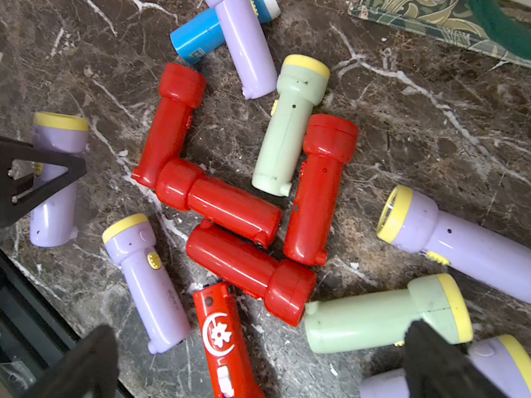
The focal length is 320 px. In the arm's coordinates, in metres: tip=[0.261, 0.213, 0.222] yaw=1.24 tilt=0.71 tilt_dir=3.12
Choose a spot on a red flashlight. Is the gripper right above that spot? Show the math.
Red flashlight: at (329, 142)
Where the gripper would land: (317, 271)
Offset right in the image ~ 0.015 m
Offset up in the image ~ 0.100 m
Image right, in the arm's axes = (cos(yaw), sin(yaw)) = (cos(1.24), sin(1.24)) = (0.325, 0.946)
Image up, in the arm's axes = (-sin(yaw), cos(yaw)) = (-0.946, 0.325)
Move = offset right * image right + offset up * image up = 0.015 * (0.325, 0.946) + 0.100 * (-0.946, 0.325) = (-0.090, 0.047) m
Target = tip + move = (0.261, 0.213) + (-0.090, 0.047) = (0.171, 0.260) m
Distance to move = sqrt((-0.090)**2 + 0.047**2) = 0.102 m
Lined up (within 0.02 m)? 0.102 >= 0.02, so no
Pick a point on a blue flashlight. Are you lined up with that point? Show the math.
Blue flashlight: at (196, 38)
Where the gripper would land: (317, 271)
Offset right in the image ~ -0.117 m
Offset up in the image ~ 0.216 m
Image right, in the arm's axes = (cos(yaw), sin(yaw)) = (cos(1.24), sin(1.24)) = (0.325, 0.946)
Image up, in the arm's axes = (-sin(yaw), cos(yaw)) = (-0.946, 0.325)
Move = offset right * image right + offset up * image up = -0.117 * (0.325, 0.946) + 0.216 * (-0.946, 0.325) = (-0.242, -0.040) m
Target = tip + move = (0.261, 0.213) + (-0.242, -0.040) = (0.019, 0.173) m
Distance to move = sqrt((-0.242)**2 + (-0.040)**2) = 0.245 m
Lined up (within 0.02 m)? 0.245 >= 0.02, so no
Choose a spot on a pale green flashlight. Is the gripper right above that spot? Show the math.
Pale green flashlight: at (304, 73)
Where the gripper would land: (317, 271)
Offset right in the image ~ -0.004 m
Offset up in the image ~ 0.159 m
Image right, in the arm's axes = (cos(yaw), sin(yaw)) = (cos(1.24), sin(1.24)) = (0.325, 0.946)
Image up, in the arm's axes = (-sin(yaw), cos(yaw)) = (-0.946, 0.325)
Move = offset right * image right + offset up * image up = -0.004 * (0.325, 0.946) + 0.159 * (-0.946, 0.325) = (-0.152, 0.048) m
Target = tip + move = (0.261, 0.213) + (-0.152, 0.048) = (0.109, 0.261) m
Distance to move = sqrt((-0.152)**2 + 0.048**2) = 0.159 m
Lined up (within 0.02 m)? 0.159 >= 0.02, so no
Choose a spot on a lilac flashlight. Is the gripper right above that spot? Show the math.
Lilac flashlight: at (127, 237)
Where the gripper would land: (317, 271)
Offset right in the image ~ -0.178 m
Offset up in the image ~ 0.025 m
Image right, in the arm's axes = (cos(yaw), sin(yaw)) = (cos(1.24), sin(1.24)) = (0.325, 0.946)
Image up, in the arm's axes = (-sin(yaw), cos(yaw)) = (-0.946, 0.325)
Move = offset right * image right + offset up * image up = -0.178 * (0.325, 0.946) + 0.025 * (-0.946, 0.325) = (-0.082, -0.160) m
Target = tip + move = (0.261, 0.213) + (-0.082, -0.160) = (0.179, 0.053) m
Distance to move = sqrt((-0.082)**2 + (-0.160)**2) = 0.180 m
Lined up (within 0.02 m)? 0.180 >= 0.02, so no
